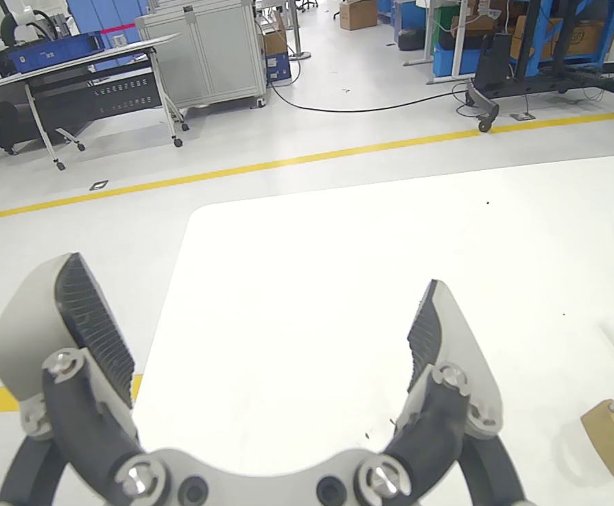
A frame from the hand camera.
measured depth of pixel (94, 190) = 2.02 m
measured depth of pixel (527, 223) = 0.42 m
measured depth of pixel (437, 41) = 2.93 m
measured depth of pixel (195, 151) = 2.29 m
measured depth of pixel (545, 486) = 0.22 m
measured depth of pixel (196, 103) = 2.78 m
